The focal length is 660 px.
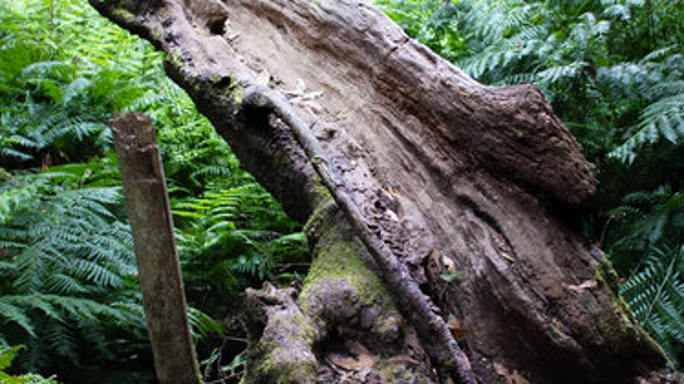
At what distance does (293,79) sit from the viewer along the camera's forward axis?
11.6ft

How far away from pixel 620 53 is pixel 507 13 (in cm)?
81

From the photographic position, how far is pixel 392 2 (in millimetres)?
5667

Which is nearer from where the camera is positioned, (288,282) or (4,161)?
(288,282)

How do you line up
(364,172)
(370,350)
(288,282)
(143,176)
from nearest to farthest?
(143,176) → (370,350) → (364,172) → (288,282)

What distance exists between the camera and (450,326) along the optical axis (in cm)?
243

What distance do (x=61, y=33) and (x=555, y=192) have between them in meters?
5.08

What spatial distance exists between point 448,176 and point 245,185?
149cm

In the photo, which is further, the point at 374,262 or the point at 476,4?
the point at 476,4

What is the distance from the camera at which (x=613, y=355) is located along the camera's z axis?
8.18 feet

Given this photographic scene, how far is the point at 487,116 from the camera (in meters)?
2.81

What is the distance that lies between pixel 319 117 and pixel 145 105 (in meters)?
2.00

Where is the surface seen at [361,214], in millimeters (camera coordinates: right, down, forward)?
(76, 85, 2545)

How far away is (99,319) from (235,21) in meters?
1.88

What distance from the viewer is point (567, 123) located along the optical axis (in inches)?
152

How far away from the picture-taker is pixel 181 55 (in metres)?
3.60

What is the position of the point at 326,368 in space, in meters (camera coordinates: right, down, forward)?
(-0.05, 0.57, 2.21)

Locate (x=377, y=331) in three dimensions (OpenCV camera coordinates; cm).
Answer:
(13, 48, 232)

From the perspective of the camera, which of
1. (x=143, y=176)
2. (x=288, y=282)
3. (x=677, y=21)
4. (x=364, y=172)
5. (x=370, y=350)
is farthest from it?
(x=677, y=21)

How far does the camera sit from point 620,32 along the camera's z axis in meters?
4.31

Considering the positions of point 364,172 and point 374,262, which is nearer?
point 374,262

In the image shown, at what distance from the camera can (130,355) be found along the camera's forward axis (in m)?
3.05

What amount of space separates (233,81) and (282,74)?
14.0 inches
